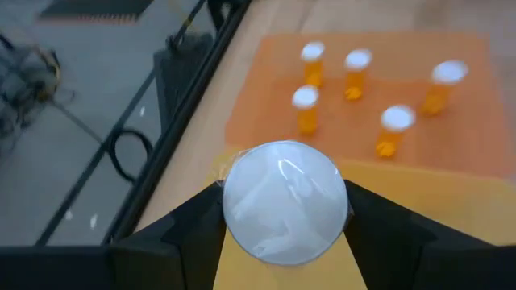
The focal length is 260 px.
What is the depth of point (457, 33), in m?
0.37
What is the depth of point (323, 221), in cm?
8.6
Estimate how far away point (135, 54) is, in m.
2.12
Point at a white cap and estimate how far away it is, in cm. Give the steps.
Location: (398, 116)
Edges: (381, 118), (414, 118)
Size in the image = 414 − 381 = 33 px
True size ≈ 3.0 cm
Depth = focal length × true size / size in the image = 260 × 3.0 / 33 = 23.6 cm
